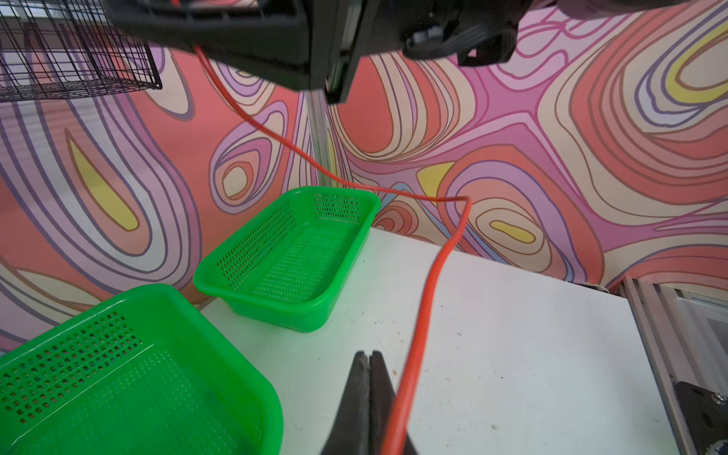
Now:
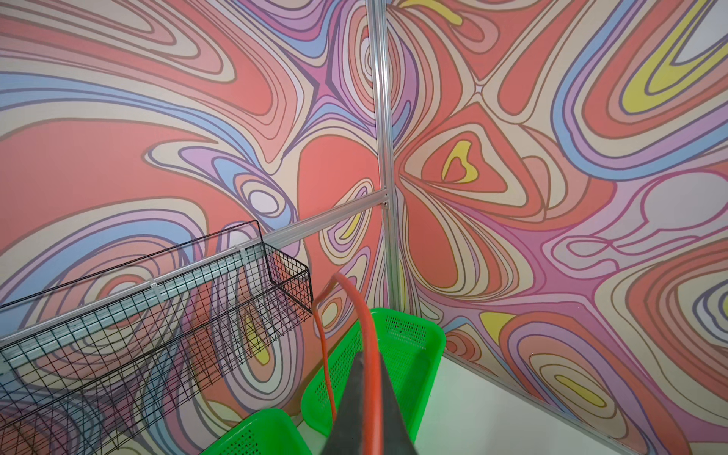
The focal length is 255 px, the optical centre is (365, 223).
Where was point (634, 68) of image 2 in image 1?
out of view
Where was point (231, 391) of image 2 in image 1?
[69, 259]
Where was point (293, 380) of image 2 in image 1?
[188, 259]
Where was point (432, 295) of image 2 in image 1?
[366, 166]
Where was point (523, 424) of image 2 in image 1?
[459, 268]
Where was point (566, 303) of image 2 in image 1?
[508, 129]
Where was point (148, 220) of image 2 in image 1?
out of view
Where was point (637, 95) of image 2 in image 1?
out of view
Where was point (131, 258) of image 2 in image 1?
out of view
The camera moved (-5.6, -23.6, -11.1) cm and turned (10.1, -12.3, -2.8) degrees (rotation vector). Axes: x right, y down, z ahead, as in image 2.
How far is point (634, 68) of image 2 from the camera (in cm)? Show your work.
Same point in image 1: out of view, so can't triangulate
Depth ≈ 39.1 cm
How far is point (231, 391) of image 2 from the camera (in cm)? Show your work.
Same point in image 1: (69, 259)
Lens distortion: small, but non-square pixels can throw off triangulation
Depth ≈ 54.7 cm
